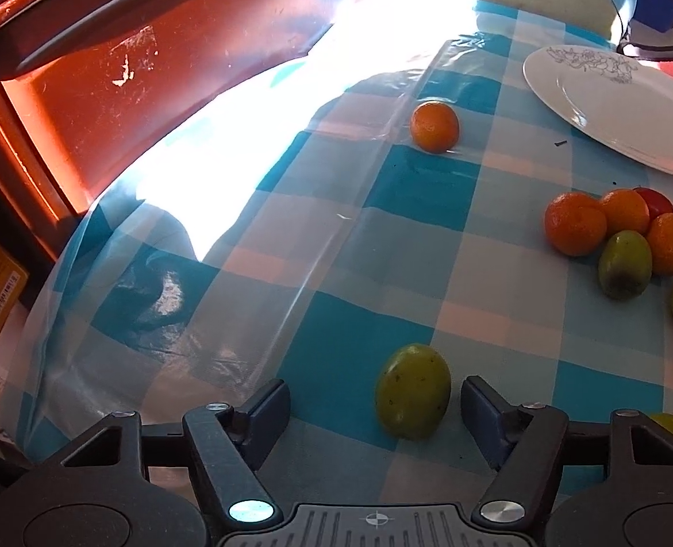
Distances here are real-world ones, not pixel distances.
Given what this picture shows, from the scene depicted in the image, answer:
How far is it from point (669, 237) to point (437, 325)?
128mm

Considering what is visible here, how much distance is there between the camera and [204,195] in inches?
9.75

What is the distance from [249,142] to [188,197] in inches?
2.30

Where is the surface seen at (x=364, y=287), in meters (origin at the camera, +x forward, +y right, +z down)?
(0.198, 0.013, 0.007)

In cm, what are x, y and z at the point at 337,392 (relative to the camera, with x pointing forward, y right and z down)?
(16.9, 0.0, 4.8)

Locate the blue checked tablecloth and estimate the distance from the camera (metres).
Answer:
[423, 185], 0.233 metres

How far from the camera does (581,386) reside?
156 millimetres

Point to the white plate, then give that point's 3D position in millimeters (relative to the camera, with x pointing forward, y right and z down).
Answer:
(636,116), at (264, 236, -129)

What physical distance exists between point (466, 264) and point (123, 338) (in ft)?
0.57

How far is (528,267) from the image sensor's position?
0.19m

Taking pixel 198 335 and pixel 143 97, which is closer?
pixel 198 335

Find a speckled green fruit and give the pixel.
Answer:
(413, 391)

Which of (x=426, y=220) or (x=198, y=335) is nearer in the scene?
(x=198, y=335)

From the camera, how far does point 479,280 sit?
0.19 meters

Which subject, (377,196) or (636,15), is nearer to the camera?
(377,196)

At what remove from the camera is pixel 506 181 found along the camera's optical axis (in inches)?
9.04

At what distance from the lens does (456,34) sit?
0.37 meters

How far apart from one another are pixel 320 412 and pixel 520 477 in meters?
0.11

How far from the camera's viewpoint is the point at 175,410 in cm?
17.1

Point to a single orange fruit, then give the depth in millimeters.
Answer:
(435, 126), 234 millimeters

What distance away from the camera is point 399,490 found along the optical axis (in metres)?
0.14
